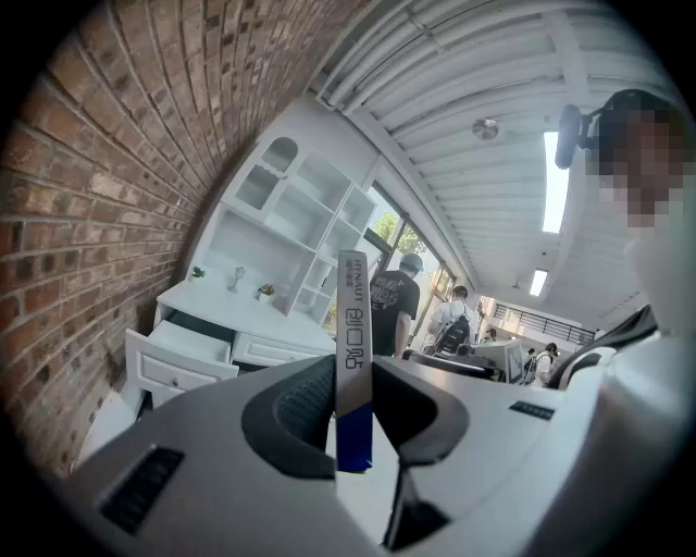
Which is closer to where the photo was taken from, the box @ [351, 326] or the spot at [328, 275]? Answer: the box @ [351, 326]
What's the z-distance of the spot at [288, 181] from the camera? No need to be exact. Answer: ~93 centimeters
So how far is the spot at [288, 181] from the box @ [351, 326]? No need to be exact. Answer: ~113 centimeters
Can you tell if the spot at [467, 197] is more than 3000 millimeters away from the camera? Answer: no
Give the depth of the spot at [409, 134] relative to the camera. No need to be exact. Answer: ~146 centimeters
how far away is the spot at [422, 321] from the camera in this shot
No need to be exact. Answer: ~336 centimeters
